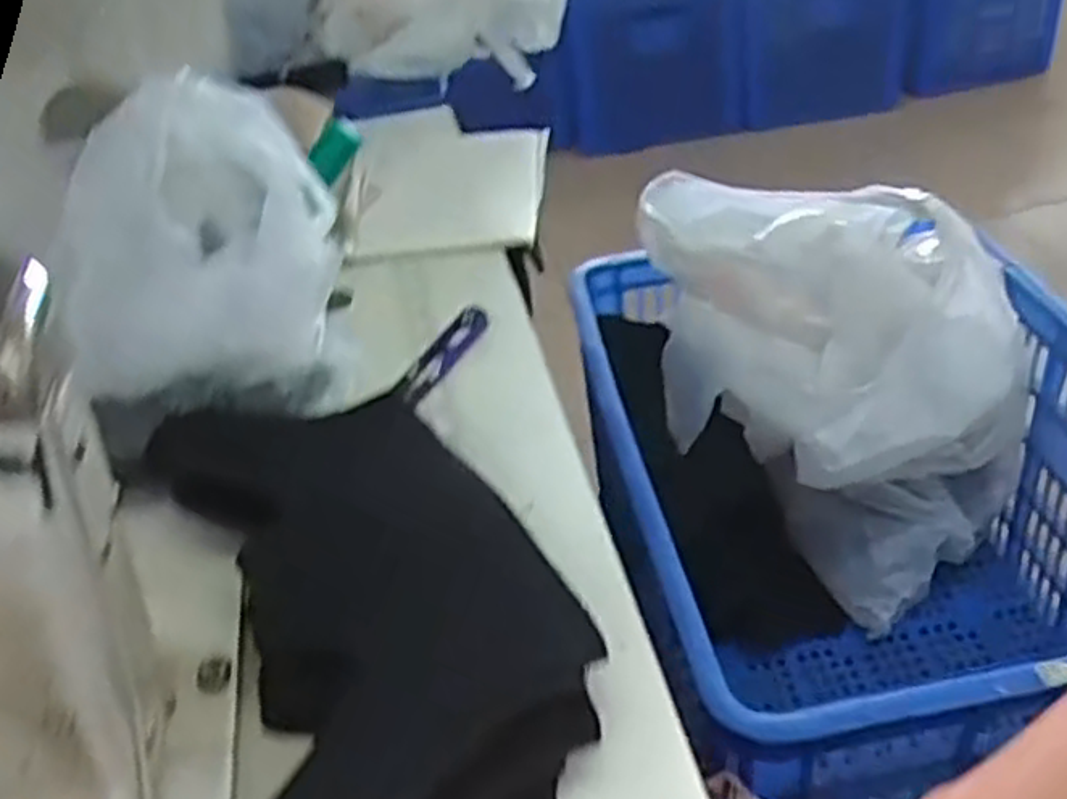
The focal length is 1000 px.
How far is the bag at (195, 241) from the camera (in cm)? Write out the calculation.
Endpoints: (189, 69), (189, 408)
Actual span ≈ 15.0 cm
Span in pixels = 408 − 69 = 339 px
Depth = focal length × actual span / span in pixels = 1000 × 15.0 / 339 = 44.2 cm
